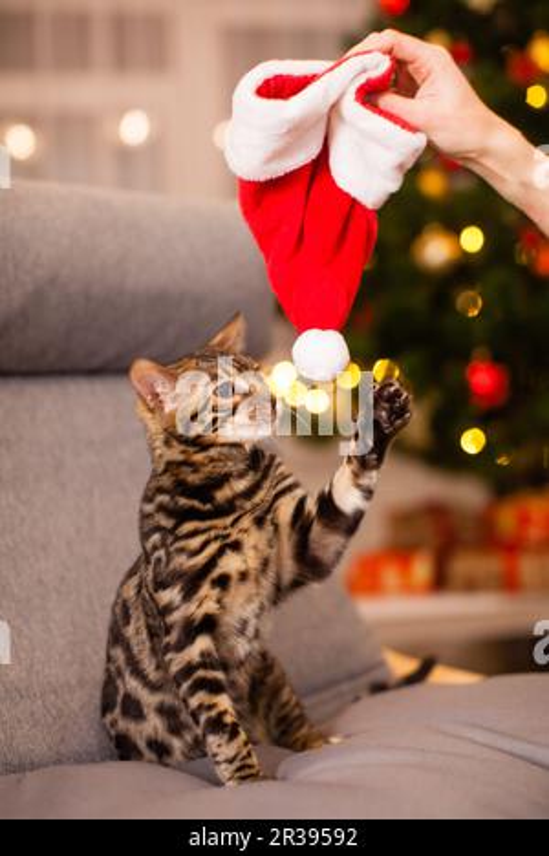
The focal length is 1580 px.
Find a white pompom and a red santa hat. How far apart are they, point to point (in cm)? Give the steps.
White pompom: at (321, 355), depth ≈ 131.6 cm
Red santa hat: at (317, 185), depth ≈ 134.3 cm
Offset in the image plane ≈ 14.6 cm
Depth offset = 134.3 - 131.6 = 2.7 cm
Distance = √(offset in the image plane² + depth offset²) = √(14.6² + 2.7²) = 14.8 cm
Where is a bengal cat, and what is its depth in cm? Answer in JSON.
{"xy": [220, 573], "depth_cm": 133.1}
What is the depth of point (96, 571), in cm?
151.9
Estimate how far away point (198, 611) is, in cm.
131.8
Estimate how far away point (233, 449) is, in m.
1.384
